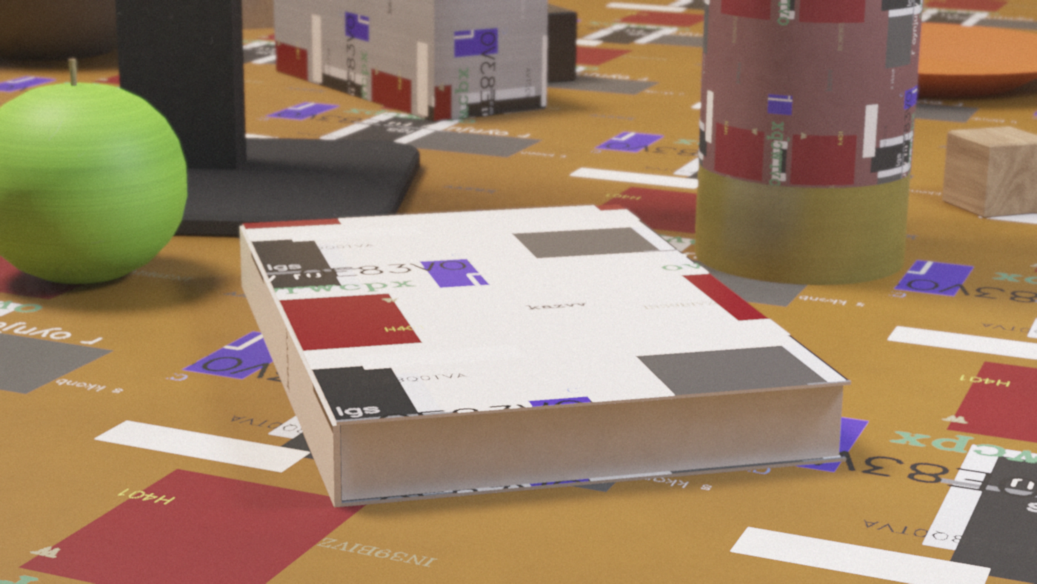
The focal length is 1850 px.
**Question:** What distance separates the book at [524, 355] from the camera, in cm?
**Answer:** 57 centimeters or so.

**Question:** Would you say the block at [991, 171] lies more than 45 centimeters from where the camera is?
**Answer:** Yes

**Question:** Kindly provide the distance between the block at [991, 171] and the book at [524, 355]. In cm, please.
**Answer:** Approximately 36 centimeters.

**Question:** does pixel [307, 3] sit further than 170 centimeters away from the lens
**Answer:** No

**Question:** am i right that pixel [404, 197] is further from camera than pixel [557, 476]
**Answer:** Yes

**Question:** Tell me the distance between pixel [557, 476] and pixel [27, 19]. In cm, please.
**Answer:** Straight line: 77 centimeters.

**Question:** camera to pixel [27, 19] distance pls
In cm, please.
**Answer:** The camera is 119 centimeters from pixel [27, 19].

